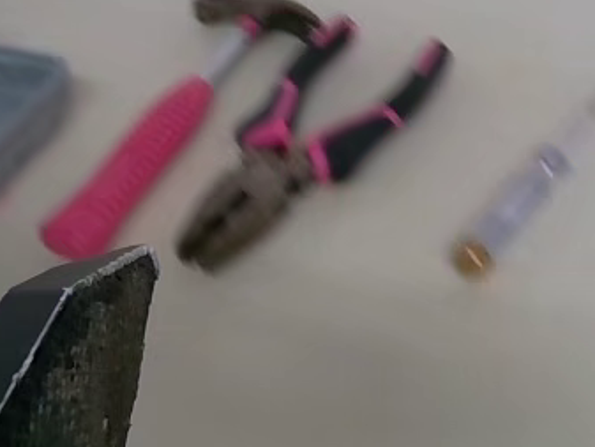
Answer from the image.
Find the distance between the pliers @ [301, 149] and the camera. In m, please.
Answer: Somewhere near 0.264m.
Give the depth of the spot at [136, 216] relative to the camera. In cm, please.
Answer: Looks like 25.9cm.
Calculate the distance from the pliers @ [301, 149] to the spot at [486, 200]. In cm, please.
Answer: Somewhere around 7.1cm.
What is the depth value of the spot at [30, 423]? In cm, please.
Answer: Approximately 6.4cm.
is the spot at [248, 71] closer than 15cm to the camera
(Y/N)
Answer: N
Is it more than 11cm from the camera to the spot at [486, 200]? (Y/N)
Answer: Y
